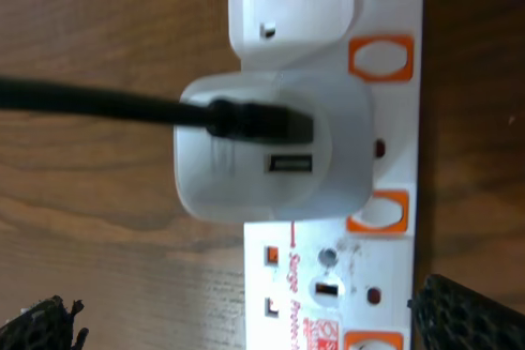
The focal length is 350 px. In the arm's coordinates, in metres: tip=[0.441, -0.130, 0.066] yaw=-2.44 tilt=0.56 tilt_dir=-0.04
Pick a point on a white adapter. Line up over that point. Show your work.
White adapter: at (248, 182)
Going straight down, the gripper lands at: (284, 271)
Offset right in the image: about -0.002 m
Offset up in the image: about 0.037 m
Image right, in the arm's axes = (cos(yaw), sin(yaw)) = (cos(-2.44), sin(-2.44)) = (-0.764, -0.645)
Image up, in the arm's axes = (-sin(yaw), cos(yaw)) = (0.645, -0.764)
Move = offset right * image right + offset up * image up = -0.002 * (-0.764, -0.645) + 0.037 * (0.645, -0.764) = (0.025, -0.027) m
Goal = tip + move = (0.441, -0.130) + (0.025, -0.027) = (0.466, -0.157) m
Length of the move = sqrt(0.025^2 + (-0.027)^2) = 0.037 m
Lined up already (within 0.02 m)? 0.037 >= 0.02, so no
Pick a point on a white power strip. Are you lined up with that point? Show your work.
White power strip: at (328, 267)
Going straight down, the gripper lands at: (284, 271)
Offset right in the image: about 0.017 m
Offset up in the image: about 0.004 m
Image right, in the arm's axes = (cos(yaw), sin(yaw)) = (cos(-2.44), sin(-2.44)) = (-0.764, -0.645)
Image up, in the arm's axes = (-sin(yaw), cos(yaw)) = (0.645, -0.764)
Move = offset right * image right + offset up * image up = 0.017 * (-0.764, -0.645) + 0.004 * (0.645, -0.764) = (-0.010, -0.014) m
Goal = tip + move = (0.441, -0.130) + (-0.010, -0.014) = (0.431, -0.144) m
Length of the move = sqrt((-0.010)^2 + (-0.014)^2) = 0.017 m
Lined up (within 0.02 m)? 0.017 < 0.02, so yes
